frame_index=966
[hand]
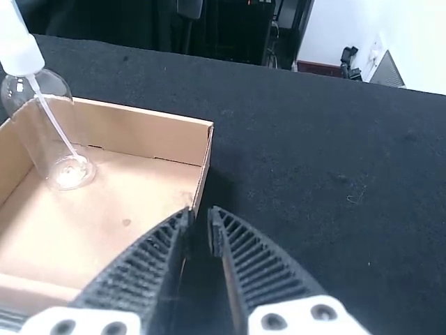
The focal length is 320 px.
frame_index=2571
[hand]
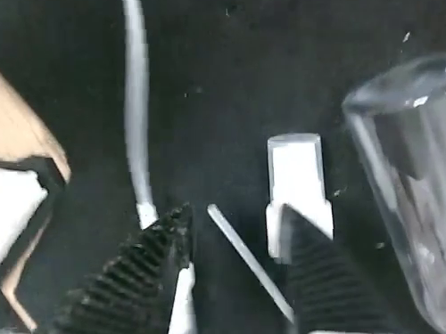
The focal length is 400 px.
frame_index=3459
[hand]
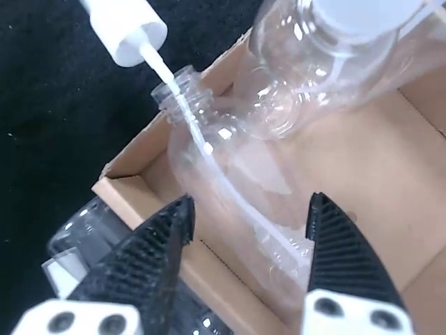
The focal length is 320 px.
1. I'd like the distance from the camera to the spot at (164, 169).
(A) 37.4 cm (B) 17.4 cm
(B) 17.4 cm
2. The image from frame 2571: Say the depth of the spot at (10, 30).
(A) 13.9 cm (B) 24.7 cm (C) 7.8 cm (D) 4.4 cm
(A) 13.9 cm
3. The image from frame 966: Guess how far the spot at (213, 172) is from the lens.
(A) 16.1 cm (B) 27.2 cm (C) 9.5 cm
(B) 27.2 cm
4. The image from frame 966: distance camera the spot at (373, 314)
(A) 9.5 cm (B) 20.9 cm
(B) 20.9 cm
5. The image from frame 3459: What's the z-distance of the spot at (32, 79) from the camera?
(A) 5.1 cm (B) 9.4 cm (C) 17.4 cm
(C) 17.4 cm
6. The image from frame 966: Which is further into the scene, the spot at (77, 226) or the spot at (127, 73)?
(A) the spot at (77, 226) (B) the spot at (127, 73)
(B) the spot at (127, 73)
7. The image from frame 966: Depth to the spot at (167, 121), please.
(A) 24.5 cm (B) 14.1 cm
(A) 24.5 cm
